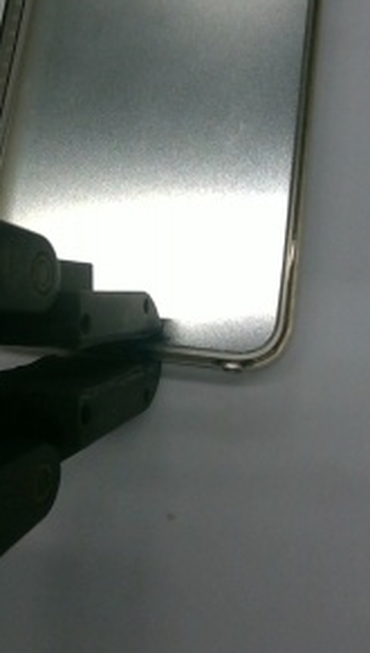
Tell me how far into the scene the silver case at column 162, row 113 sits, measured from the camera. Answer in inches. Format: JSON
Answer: {"result_in": 4.7}
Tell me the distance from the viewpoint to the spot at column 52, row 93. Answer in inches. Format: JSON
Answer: {"result_in": 5.0}
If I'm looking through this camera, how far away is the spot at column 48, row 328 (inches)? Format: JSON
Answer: {"result_in": 2.8}
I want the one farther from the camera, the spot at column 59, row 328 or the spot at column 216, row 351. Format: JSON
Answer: {"result": "spot at column 216, row 351"}
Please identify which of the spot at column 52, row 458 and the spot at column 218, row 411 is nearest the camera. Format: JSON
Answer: {"result": "spot at column 52, row 458"}
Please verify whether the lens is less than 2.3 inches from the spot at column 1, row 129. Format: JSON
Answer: {"result": false}
